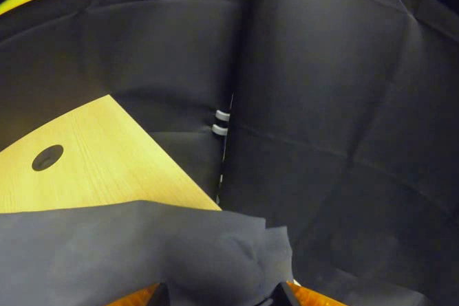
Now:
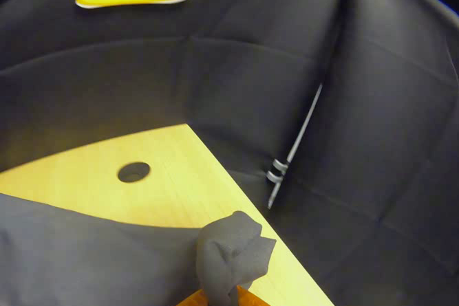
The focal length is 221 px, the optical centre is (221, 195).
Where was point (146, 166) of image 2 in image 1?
[59, 148]
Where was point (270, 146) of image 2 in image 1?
[207, 98]
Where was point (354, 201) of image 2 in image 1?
[315, 142]
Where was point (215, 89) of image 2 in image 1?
[128, 52]
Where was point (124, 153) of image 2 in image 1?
[42, 140]
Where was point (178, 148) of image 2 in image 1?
[96, 122]
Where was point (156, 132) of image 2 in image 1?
[77, 111]
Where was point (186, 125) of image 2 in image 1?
[108, 96]
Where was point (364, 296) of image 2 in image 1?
[354, 246]
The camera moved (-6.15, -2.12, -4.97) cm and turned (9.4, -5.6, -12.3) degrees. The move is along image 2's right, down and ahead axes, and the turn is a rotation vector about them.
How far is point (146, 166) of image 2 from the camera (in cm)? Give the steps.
In image 1: (59, 148)
Lens distortion: too large to triangulate
Estimated depth ≈ 33.5 cm
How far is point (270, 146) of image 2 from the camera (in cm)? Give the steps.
In image 1: (207, 98)
Lens distortion: too large to triangulate
Estimated depth ≈ 49.9 cm
